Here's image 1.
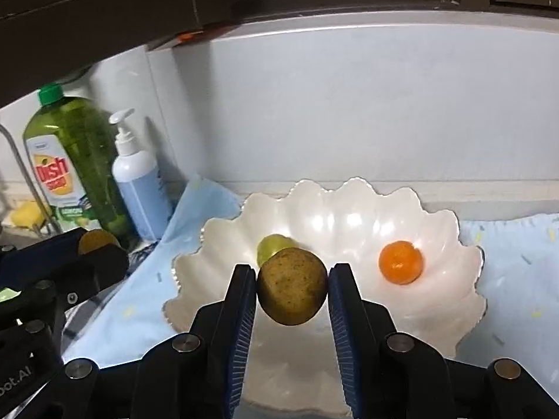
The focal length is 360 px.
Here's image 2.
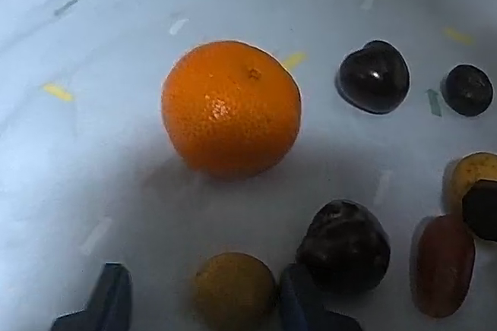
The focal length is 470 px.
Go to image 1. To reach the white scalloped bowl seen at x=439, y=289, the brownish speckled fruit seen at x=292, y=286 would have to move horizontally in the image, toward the right.
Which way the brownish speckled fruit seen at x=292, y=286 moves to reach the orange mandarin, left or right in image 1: right.
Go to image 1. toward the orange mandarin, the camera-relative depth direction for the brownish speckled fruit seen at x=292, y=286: farther
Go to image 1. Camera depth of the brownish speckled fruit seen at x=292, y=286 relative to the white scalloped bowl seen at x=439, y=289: closer.
